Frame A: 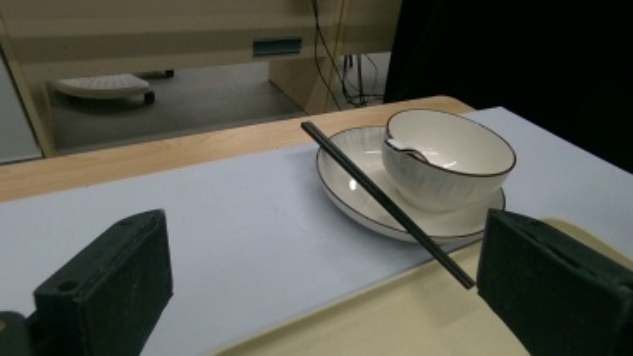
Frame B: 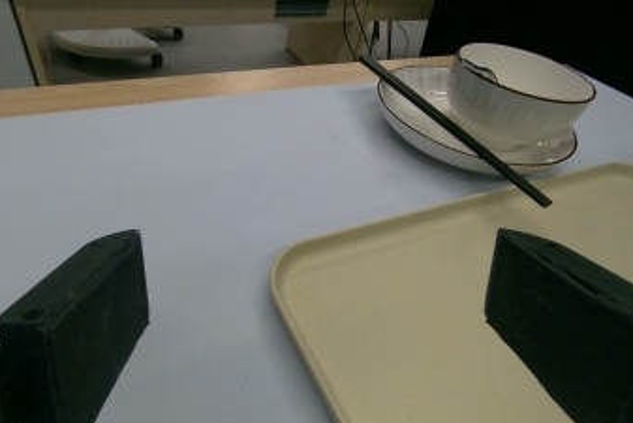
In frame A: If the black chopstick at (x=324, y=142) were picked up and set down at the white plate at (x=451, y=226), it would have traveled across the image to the right.
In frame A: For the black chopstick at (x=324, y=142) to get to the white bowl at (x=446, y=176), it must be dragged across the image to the right.
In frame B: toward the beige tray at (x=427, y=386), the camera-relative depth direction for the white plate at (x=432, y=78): closer
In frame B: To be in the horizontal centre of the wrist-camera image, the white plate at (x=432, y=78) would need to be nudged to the left.
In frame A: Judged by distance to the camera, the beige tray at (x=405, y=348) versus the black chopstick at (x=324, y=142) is closer.
